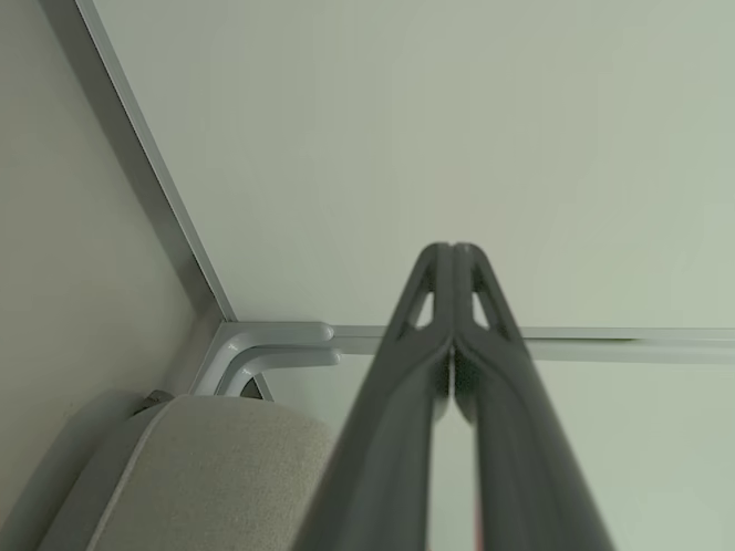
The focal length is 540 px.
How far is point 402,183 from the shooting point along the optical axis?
0.727 m

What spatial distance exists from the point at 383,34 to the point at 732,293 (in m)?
0.618

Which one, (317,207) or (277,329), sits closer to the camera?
(317,207)

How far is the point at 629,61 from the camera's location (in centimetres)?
57.1

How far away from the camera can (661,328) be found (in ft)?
2.659

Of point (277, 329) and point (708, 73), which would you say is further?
point (277, 329)

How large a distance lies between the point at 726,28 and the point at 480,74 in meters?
0.269

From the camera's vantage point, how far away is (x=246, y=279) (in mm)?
882

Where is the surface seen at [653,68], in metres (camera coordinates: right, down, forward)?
(0.321, -0.235, 0.570)

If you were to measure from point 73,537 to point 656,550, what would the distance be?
121.2 centimetres

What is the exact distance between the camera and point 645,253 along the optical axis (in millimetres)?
726

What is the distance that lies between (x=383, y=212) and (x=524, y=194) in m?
0.195

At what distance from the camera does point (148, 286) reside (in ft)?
3.013

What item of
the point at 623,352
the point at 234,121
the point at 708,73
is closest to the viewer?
the point at 708,73

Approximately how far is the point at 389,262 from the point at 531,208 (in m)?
0.226

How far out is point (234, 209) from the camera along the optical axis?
31.48 inches

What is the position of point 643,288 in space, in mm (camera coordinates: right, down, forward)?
(411, 19, 765)

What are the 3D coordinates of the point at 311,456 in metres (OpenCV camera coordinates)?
(-0.067, 0.221, 0.676)

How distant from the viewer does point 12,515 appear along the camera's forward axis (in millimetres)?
647

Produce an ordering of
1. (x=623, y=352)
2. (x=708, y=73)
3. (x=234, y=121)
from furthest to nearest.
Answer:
(x=623, y=352) → (x=234, y=121) → (x=708, y=73)

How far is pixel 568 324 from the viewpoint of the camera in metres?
0.838

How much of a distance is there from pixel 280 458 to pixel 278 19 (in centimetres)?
51.1

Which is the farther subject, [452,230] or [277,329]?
[277,329]
